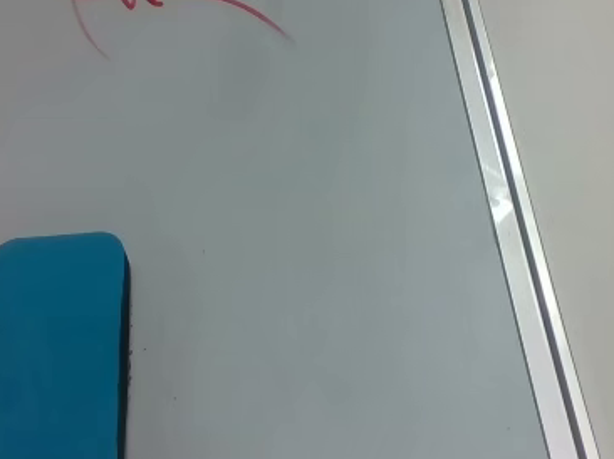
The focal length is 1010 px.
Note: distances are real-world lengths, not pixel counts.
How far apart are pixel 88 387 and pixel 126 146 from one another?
0.13 meters

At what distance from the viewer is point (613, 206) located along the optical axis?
0.45 m

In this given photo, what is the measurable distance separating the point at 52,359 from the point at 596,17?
318 mm

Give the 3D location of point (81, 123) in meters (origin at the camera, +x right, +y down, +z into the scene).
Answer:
(-0.106, -0.050, 0.479)

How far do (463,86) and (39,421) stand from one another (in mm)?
248

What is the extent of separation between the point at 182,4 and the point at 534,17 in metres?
0.18

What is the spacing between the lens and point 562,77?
0.49 m

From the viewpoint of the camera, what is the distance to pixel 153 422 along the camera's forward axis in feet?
1.30

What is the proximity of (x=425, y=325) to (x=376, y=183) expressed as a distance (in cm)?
7.5

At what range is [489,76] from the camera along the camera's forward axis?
0.49 metres

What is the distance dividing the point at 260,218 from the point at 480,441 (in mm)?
136

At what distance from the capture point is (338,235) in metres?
0.44

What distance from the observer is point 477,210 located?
0.45 meters

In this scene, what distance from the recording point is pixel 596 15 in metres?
0.52

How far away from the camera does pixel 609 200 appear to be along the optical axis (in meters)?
0.45

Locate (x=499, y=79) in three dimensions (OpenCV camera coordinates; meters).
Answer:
(0.095, -0.074, 0.493)

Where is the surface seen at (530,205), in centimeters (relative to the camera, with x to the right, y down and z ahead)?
(10.0, -1.1, 45.1)

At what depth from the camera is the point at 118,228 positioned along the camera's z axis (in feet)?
1.47
